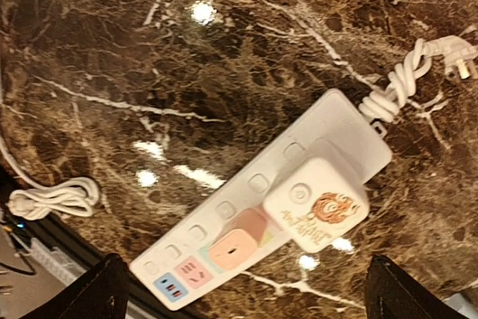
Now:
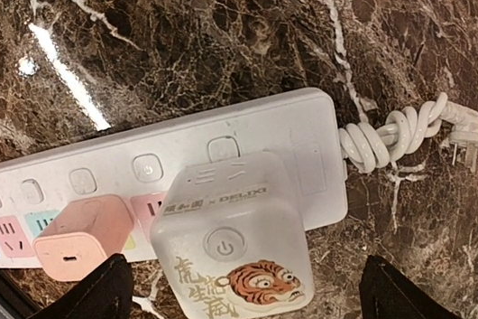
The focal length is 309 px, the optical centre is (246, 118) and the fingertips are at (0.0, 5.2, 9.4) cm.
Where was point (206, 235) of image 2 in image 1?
[289, 192]
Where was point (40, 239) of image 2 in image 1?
[211, 248]
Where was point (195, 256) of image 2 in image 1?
[289, 206]
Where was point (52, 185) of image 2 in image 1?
[209, 222]
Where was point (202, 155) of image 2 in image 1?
[284, 160]
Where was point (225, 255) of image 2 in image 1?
[302, 198]
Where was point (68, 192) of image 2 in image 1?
[219, 222]
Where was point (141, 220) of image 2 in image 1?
[269, 217]
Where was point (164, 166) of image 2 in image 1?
[267, 177]
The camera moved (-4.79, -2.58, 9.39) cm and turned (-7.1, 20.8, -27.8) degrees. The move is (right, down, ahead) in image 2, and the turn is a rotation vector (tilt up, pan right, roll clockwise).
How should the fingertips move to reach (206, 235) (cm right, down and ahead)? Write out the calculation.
Same point in image 1: (289, 192)
Lens distortion: small
With the camera's turn undone = (289, 192) rotated by (7.1, -20.8, 27.8) degrees = (149, 140)
Shift in y = 140 − 235 = -95 px
Pixels from centre = 140 − 118 = 22 px
Depth = (focal length × move down − pixels from centre × move ahead) ÷ shift = (309 × (-2.58) − 22 × 9.39) ÷ (-95) = (-797.22 − 206.58) ÷ (-95) = -1003.8 ÷ (-95) = 10.6 cm
Right of the camera ≈ -1.4 cm
Down from the camera ≈ 4.2 cm
Offset = (right, down, depth) − fingertips = (-1.4, 4.2, 10.6) − (0.0, 5.2, 9.4) = (-1.4, -1.0, 1.2) cm
Would closing now pinch that exact spot? maybe
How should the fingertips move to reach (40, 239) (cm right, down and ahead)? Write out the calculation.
Same point in image 1: (211, 248)
Lens distortion: too large to triangulate
Estimated depth ≈ 11.8 cm
Right of the camera ≈ -9.9 cm
Down from the camera ≈ 5.8 cm
Offset = (right, down, depth) − fingertips = (-9.9, 5.8, 11.8) − (0.0, 5.2, 9.4) = (-9.9, 0.6, 2.4) cm
Would closing now pinch that exact spot? no
